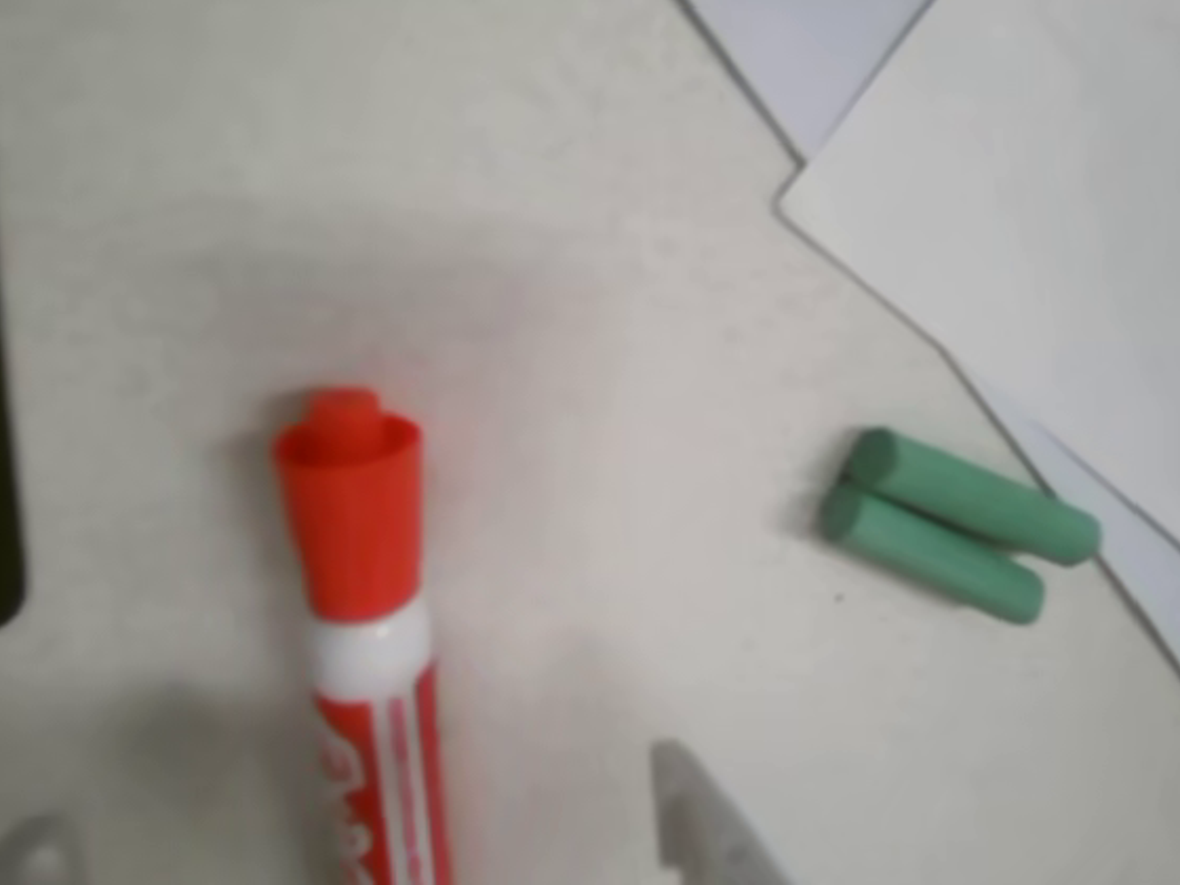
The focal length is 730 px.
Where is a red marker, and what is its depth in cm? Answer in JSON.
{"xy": [388, 679], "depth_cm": 10.7}
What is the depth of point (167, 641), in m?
0.119
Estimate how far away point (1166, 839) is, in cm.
17.6
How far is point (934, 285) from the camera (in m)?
0.120
